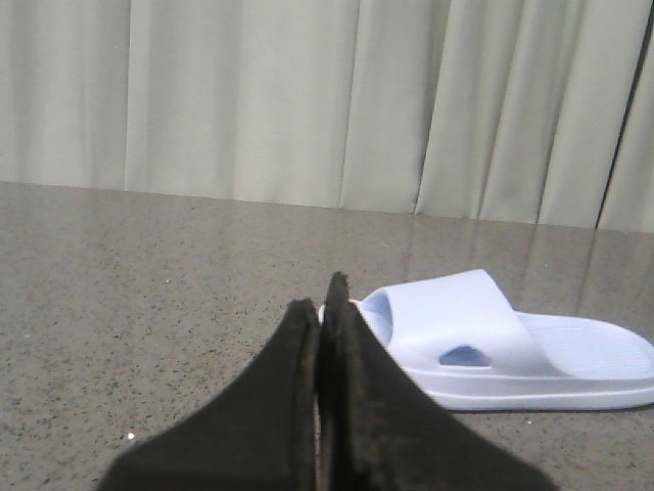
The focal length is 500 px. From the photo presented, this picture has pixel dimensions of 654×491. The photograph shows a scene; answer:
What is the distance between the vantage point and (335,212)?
0.748m

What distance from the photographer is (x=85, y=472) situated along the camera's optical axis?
23.3 centimetres

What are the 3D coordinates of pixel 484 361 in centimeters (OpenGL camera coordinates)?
(9.6, -8.4, -30.7)

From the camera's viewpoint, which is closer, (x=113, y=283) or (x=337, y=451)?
(x=337, y=451)

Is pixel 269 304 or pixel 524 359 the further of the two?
pixel 269 304

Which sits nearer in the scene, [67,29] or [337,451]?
[337,451]

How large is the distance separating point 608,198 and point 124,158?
731 mm

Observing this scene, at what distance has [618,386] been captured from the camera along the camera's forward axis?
31.5 centimetres

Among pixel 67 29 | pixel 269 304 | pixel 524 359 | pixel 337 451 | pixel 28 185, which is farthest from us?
pixel 28 185

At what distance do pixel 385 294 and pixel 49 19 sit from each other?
0.588 metres

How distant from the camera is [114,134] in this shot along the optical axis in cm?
70.7

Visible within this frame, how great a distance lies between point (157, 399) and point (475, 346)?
190mm

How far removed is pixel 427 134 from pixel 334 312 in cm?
65.8

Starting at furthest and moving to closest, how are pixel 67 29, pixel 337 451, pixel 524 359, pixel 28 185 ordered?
pixel 28 185 > pixel 67 29 > pixel 524 359 > pixel 337 451

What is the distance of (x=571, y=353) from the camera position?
1.121 ft

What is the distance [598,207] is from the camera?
78.8cm

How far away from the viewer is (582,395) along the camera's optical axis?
311 mm

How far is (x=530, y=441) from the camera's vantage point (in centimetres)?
28.5

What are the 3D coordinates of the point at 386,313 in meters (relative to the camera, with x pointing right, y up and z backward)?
(0.043, -0.066, -0.365)

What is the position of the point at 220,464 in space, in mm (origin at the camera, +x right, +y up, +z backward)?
(-12, -27, -56)

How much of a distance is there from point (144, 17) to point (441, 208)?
0.496m

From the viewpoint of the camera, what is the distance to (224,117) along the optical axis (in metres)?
0.710

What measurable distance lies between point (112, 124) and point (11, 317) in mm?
404
